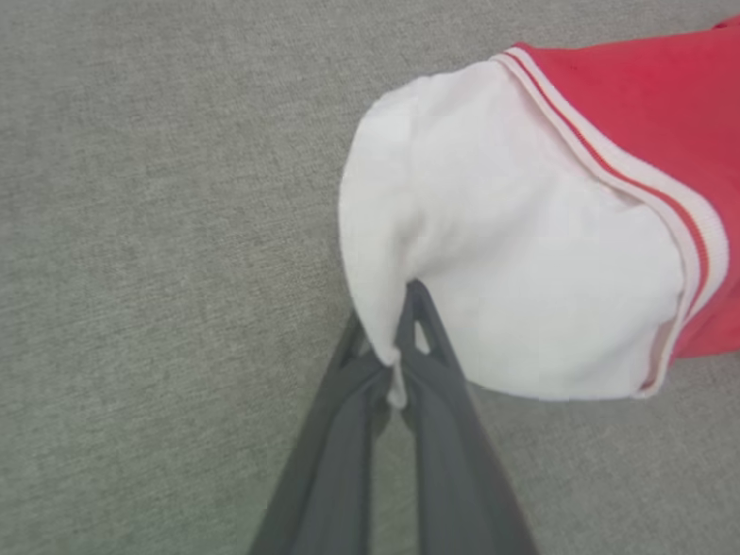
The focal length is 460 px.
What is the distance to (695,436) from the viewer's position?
0.152 m

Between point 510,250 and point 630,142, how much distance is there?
2.43 inches

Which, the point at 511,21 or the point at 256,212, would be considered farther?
the point at 511,21

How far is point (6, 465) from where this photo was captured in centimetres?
13.6

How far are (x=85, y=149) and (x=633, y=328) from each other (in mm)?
194

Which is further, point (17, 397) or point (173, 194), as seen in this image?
point (173, 194)

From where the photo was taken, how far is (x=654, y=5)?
9.03 inches

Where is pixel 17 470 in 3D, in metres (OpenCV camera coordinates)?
(-0.098, 0.054, 0.136)

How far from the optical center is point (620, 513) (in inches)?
5.66

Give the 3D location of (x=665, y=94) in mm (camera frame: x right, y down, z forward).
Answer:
(109, -67, 157)

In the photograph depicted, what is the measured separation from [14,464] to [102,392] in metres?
0.028

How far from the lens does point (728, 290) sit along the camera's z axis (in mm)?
132

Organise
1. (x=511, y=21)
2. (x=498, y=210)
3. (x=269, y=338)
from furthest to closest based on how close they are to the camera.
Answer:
(x=511, y=21), (x=269, y=338), (x=498, y=210)

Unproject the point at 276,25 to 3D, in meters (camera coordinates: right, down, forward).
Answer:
(-0.042, -0.112, 0.204)

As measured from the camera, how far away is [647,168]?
0.136 metres

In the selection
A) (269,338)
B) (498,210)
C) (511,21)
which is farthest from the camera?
(511,21)

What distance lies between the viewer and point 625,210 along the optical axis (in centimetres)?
13.1

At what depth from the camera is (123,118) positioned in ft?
0.590

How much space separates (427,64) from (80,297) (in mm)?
160

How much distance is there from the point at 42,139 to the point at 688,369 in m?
0.251

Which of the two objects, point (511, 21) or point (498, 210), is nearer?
point (498, 210)

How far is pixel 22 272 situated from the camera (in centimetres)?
15.6

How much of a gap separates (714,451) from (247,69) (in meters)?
0.230
